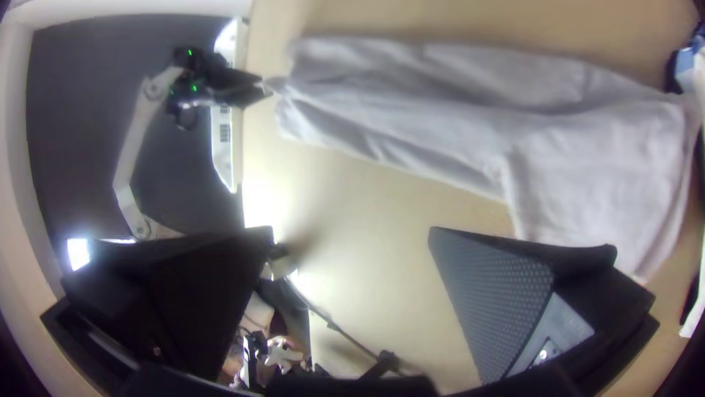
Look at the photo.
Report the depth value at the surface at (327, 254). Answer in inches. Format: JSON
Answer: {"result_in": 18.1}
Compute the depth of the surface at (276, 210) in camera coordinates. Answer in inches. Format: JSON
Answer: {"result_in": 22.9}
Report the depth value at the surface at (247, 34). Answer in inches. Format: JSON
Answer: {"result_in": 23.8}
What's the distance from my viewpoint to the surface at (463, 123), in inches? Format: JSON
Answer: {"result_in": 9.7}
quick q: the surface at (244, 259) farther from cam than the surface at (512, 138)? Format: JSON
Answer: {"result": false}
What depth does the camera see the surface at (356, 186) at, in inches? Format: JSON
Answer: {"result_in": 15.0}
